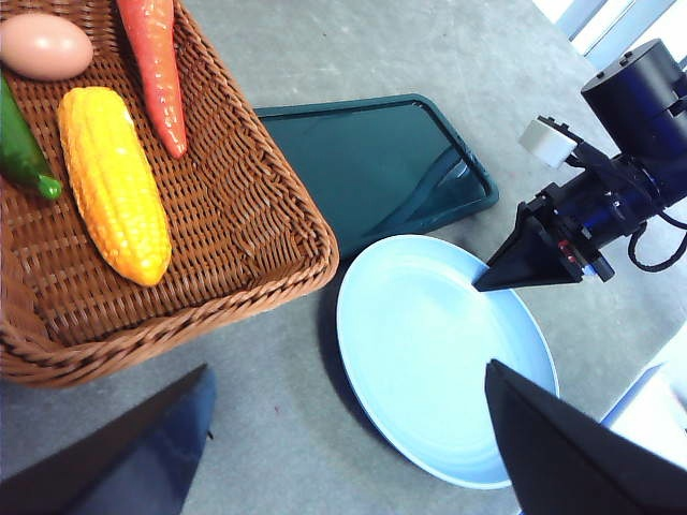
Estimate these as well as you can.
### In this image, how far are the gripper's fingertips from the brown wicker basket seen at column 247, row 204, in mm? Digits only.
248

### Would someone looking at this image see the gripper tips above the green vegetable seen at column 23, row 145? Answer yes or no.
no

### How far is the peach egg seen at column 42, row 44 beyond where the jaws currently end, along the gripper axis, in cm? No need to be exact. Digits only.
25

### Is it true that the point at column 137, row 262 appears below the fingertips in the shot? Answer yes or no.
no

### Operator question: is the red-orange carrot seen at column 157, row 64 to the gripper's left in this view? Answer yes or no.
yes

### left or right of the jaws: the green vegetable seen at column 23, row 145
left

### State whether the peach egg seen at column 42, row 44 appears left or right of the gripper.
left

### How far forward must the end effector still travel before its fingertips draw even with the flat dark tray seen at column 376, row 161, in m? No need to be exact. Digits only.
0.39

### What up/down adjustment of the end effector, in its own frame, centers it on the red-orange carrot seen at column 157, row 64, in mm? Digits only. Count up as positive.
78

